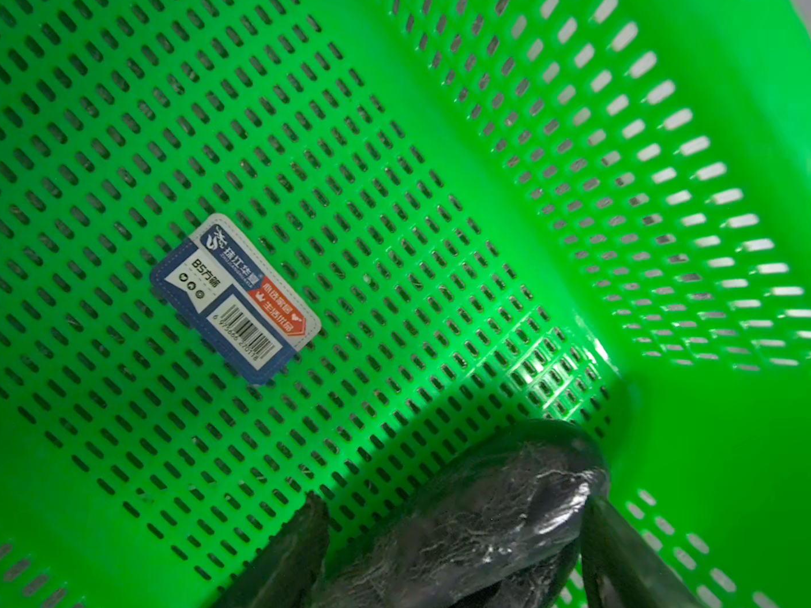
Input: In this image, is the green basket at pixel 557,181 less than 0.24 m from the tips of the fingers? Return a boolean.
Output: true
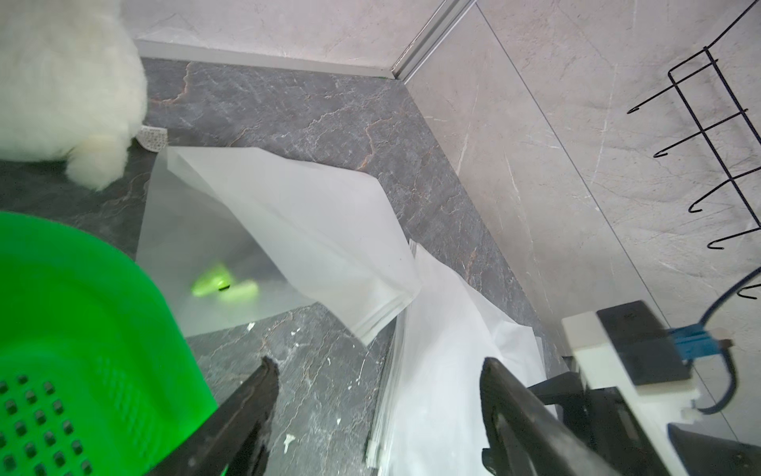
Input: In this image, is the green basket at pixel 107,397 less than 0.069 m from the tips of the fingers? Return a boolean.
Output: false
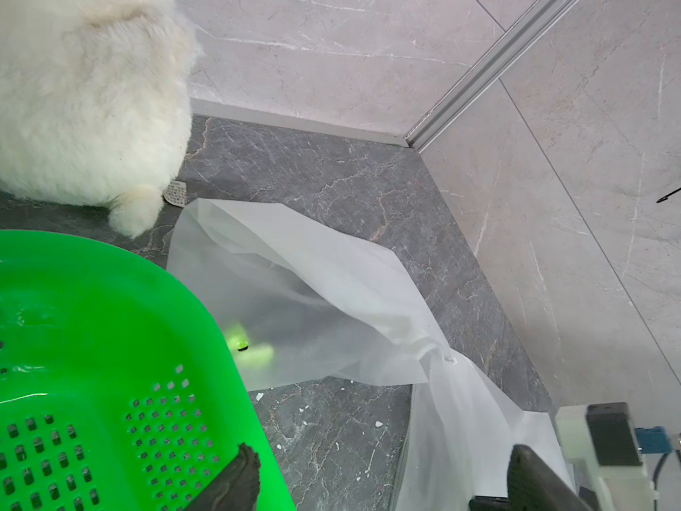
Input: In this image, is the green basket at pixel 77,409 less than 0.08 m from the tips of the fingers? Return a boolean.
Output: false
